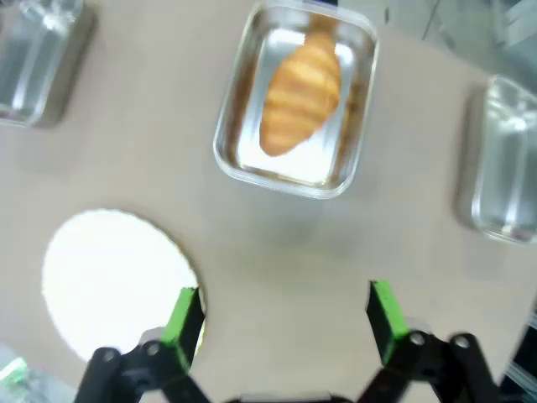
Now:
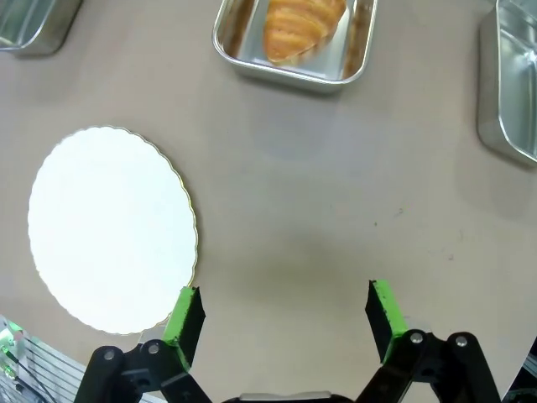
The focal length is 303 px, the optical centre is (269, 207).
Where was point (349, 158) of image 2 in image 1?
[335, 245]
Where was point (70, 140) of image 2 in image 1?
[79, 221]
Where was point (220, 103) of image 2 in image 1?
[219, 195]
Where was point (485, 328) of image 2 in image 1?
hidden
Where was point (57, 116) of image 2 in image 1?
[63, 192]
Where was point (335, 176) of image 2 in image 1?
[322, 262]
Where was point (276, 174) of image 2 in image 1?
[270, 260]
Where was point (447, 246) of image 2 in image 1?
[420, 313]
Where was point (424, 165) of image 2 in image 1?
[402, 247]
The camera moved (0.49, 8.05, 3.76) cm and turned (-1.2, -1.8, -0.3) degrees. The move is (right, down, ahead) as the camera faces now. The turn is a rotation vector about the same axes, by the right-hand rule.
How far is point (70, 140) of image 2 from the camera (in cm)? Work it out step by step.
In image 1: (79, 221)
Lens distortion: too large to triangulate
Depth by eye ≈ 27.3 cm
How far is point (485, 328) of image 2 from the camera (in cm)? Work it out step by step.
In image 1: hidden, so can't triangulate
Depth by eye ≈ 28.2 cm
